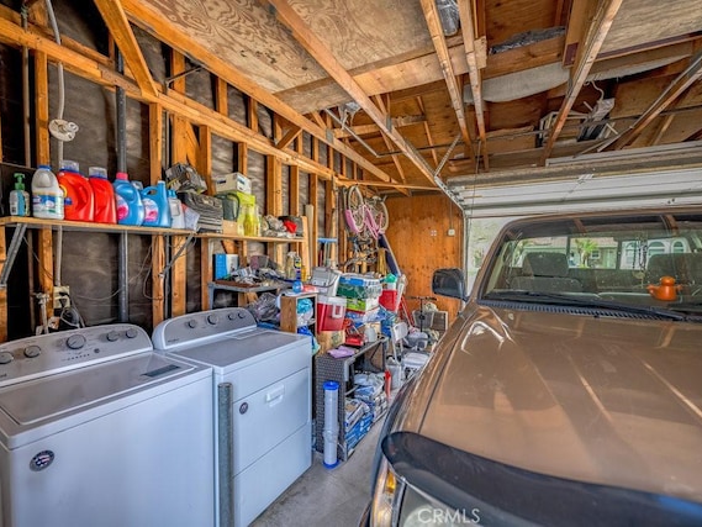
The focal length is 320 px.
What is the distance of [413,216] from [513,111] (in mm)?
3322

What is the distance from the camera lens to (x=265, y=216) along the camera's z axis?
294 centimetres

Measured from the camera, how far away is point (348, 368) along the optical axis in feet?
8.85

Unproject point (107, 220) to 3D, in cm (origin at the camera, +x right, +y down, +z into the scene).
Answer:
(-128, -23, 163)

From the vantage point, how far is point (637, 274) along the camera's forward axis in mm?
1627

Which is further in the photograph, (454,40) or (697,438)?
(454,40)

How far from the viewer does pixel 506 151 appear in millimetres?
4958

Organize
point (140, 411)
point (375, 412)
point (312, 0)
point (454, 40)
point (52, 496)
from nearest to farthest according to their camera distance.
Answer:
1. point (52, 496)
2. point (140, 411)
3. point (312, 0)
4. point (454, 40)
5. point (375, 412)

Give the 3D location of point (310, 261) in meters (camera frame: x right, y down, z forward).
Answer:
(-0.53, -0.03, 4.04)

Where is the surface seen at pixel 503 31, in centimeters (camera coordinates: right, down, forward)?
(125, -191, 271)

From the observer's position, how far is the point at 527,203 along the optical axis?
4805 millimetres

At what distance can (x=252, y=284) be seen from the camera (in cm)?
245

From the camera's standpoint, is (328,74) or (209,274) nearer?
(328,74)

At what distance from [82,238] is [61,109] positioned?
69cm

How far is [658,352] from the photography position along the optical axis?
1.05 m

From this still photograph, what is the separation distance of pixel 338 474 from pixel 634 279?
85.0 inches

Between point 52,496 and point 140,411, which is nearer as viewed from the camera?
point 52,496

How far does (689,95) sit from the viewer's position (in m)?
3.22

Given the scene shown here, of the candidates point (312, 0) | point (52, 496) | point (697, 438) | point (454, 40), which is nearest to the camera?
point (697, 438)

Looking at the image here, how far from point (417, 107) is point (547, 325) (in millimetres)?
3345

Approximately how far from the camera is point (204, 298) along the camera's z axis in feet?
8.16

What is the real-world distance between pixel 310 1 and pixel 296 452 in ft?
8.60

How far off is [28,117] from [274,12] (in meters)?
1.37
